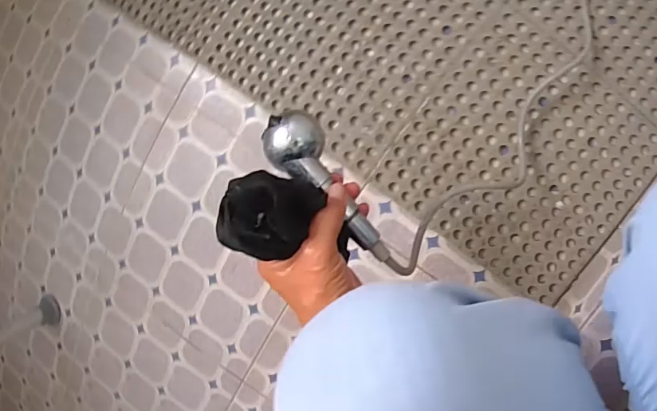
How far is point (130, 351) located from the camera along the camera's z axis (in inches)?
29.27

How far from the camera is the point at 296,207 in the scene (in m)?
0.348

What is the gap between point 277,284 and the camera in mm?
385

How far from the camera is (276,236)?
0.346 metres

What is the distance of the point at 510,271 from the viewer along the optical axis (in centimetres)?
58.9

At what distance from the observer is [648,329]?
175 mm

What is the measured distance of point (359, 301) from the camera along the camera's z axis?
199mm
